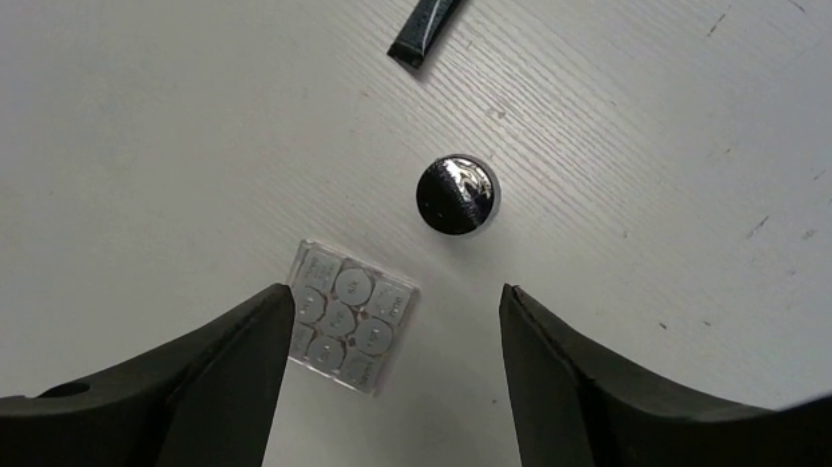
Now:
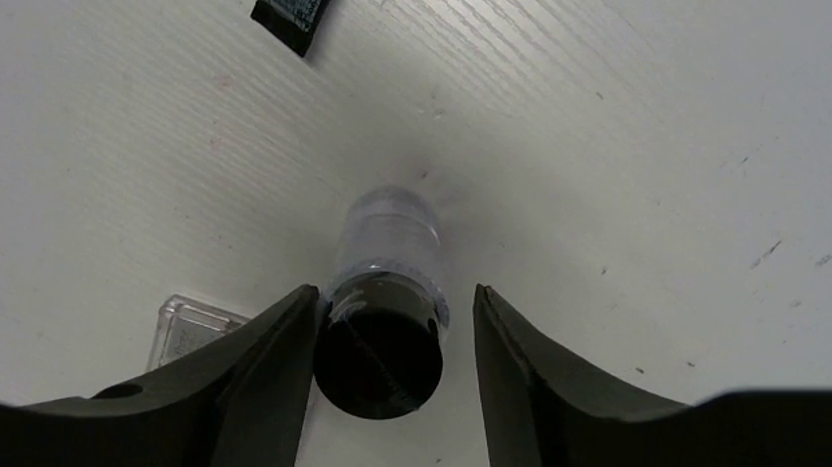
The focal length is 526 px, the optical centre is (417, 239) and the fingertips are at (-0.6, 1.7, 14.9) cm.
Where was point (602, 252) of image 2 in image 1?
[623, 218]
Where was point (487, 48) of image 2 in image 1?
[535, 73]
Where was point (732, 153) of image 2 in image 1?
[717, 145]
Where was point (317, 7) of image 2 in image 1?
[428, 42]
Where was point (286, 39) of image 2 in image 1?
[407, 61]
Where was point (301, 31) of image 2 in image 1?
[418, 54]
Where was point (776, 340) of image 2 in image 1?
[780, 305]
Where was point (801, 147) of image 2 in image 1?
[772, 143]
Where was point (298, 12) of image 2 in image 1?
[418, 43]
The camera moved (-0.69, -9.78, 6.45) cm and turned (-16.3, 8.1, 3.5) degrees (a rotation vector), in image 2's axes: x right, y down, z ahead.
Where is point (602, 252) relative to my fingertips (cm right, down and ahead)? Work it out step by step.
Same point in image 1: (623, 218)
Lens distortion: small
With the camera's turn undone = (623, 218) rotated by (16.3, -8.1, -3.5) degrees = (543, 56)
Shift in y = 56 - 252 = -196 px
Pixels from centre = 56 - 239 = -183 px
Depth = (focal length * move down - pixels from centre * move ahead) / shift = (526 * (-9.78) - (-183) * 6.45) / (-196) = (-5144.28 - (-1180.35)) / (-196) = -3963.93 / (-196) = 20.2 cm
Right of the camera = (x - centre x) * depth / focal length = (602 - 417) * 20.2 / 526 = 7.1 cm
Down from the camera = (y - centre y) * depth / focal length = (252 - 239) * 20.2 / 526 = 0.5 cm
Offset = (right, down, depth) - fingertips = (7.1, 0.5, 20.2) - (-0.6, 1.7, 14.9) = (7.7, -1.2, 5.3) cm
If I closed now, would that point be between the fingertips? no
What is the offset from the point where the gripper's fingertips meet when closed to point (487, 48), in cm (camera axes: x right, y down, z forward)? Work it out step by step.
Same point in image 1: (535, 73)
Lens distortion: small
With the camera's turn undone = (535, 73) rotated by (16.3, -8.1, -3.5) degrees = (453, -113)
Shift in y = -113 - 48 = -161 px
Pixels from centre = -113 - 239 = -352 px
Depth = (focal length * move down - pixels from centre * move ahead) / shift = (526 * (-9.78) - (-352) * 6.45) / (-161) = (-5144.28 - (-2270.4)) / (-161) = -2873.88 / (-161) = 17.9 cm
Right of the camera = (x - centre x) * depth / focal length = (487 - 417) * 17.9 / 526 = 2.4 cm
Down from the camera = (y - centre y) * depth / focal length = (48 - 239) * 17.9 / 526 = -6.5 cm
Offset = (right, down, depth) - fingertips = (2.4, -6.5, 17.9) - (-0.6, 1.7, 14.9) = (3.0, -8.2, 3.0) cm
If I closed now, would that point be between the fingertips? no
